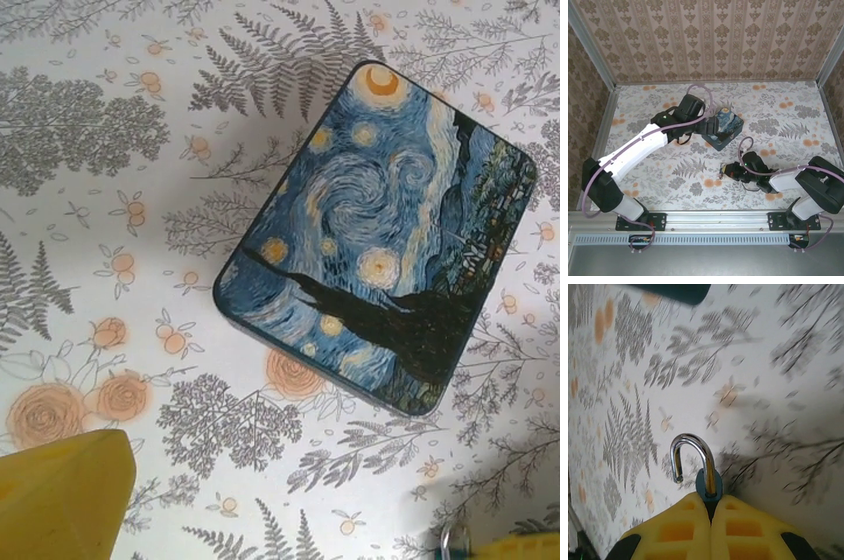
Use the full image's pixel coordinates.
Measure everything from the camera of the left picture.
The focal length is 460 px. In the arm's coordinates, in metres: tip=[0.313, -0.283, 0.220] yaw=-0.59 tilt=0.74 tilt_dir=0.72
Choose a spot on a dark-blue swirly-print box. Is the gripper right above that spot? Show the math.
Dark-blue swirly-print box: pixel (379, 240)
Where the gripper would land: (280, 416)
Error right in the picture ≈ 0.043 m
Error up in the picture ≈ 0.092 m
Picture right, in the arm's axes = (cos(yaw), sin(yaw)) = (cos(-0.59), sin(-0.59)) = (0.831, -0.556)
Picture up, in the arm's axes = (-sin(yaw), cos(yaw)) = (0.556, 0.831)
Move = error right × picture right + error up × picture up = 0.043 × (0.831, -0.556) + 0.092 × (0.556, 0.831) = (0.087, 0.053) m
New position = tip + move = (0.313, -0.283) + (0.087, 0.053) = (0.400, -0.230) m
Length of the move = √(0.087² + 0.053²) = 0.102 m
Lined up (within 0.02 m)? 0.102 ≥ 0.02, so no
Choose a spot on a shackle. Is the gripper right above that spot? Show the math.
Shackle: pixel (454, 540)
Where the gripper would land: (280, 416)
Error right in the picture ≈ 0.112 m
Error up in the picture ≈ -0.079 m
Picture right, in the arm's axes = (cos(yaw), sin(yaw)) = (cos(-0.59), sin(-0.59)) = (0.831, -0.556)
Picture up, in the arm's axes = (-sin(yaw), cos(yaw)) = (0.556, 0.831)
Move = error right × picture right + error up × picture up = 0.112 × (0.831, -0.556) + (-0.079) × (0.556, 0.831) = (0.049, -0.128) m
New position = tip + move = (0.313, -0.283) + (0.049, -0.128) = (0.362, -0.411) m
Length of the move = √(0.049² + (-0.128)²) = 0.137 m
Lined up (within 0.02 m)? 0.137 ≥ 0.02, so no
